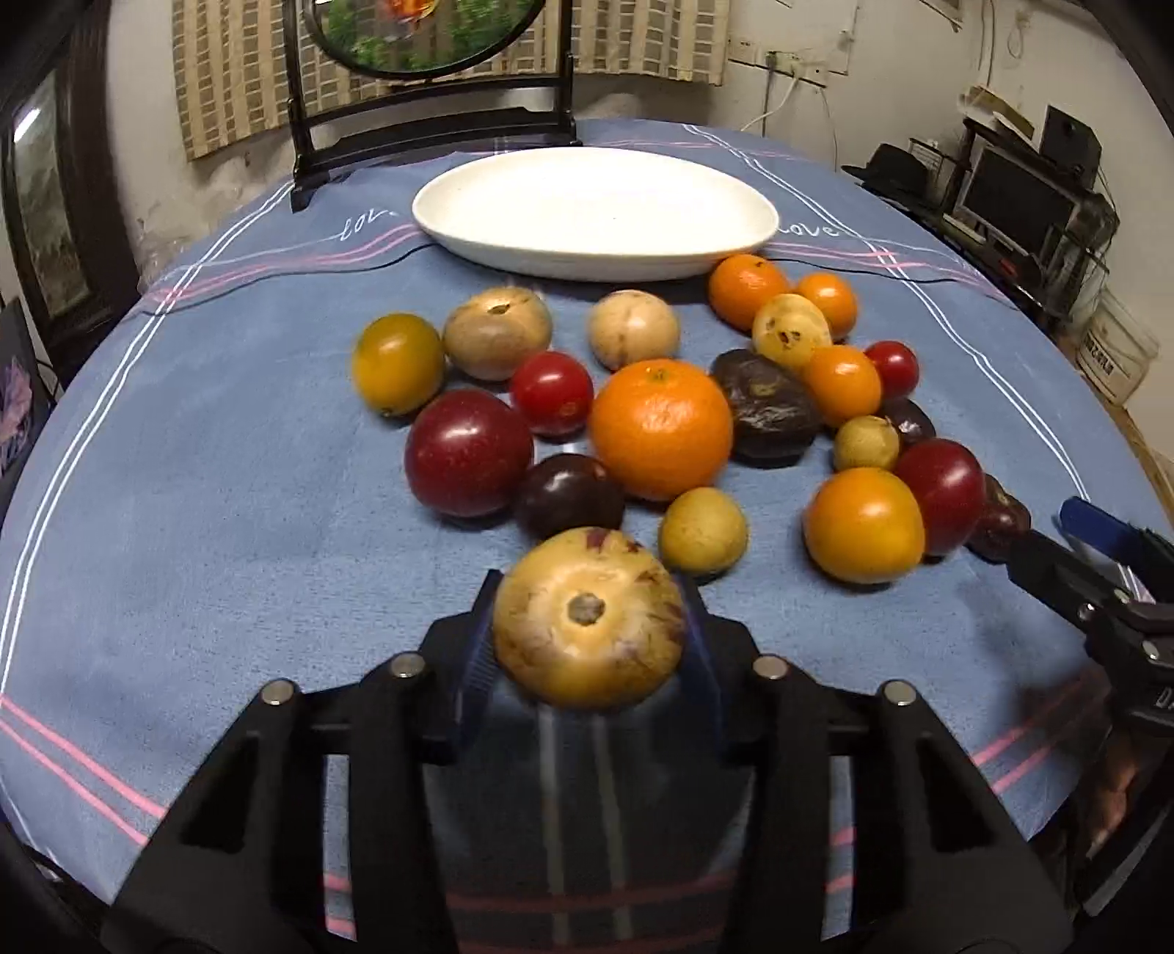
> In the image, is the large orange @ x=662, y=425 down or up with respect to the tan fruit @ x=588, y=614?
up
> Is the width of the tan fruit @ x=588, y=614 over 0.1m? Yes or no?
no
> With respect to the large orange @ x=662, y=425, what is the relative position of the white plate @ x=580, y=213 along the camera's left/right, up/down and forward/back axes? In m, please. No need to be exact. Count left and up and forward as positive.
0.03, 0.17, 0.17
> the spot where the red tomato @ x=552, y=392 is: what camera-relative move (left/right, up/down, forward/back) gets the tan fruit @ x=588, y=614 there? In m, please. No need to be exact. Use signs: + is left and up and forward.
0.01, 0.06, 0.05
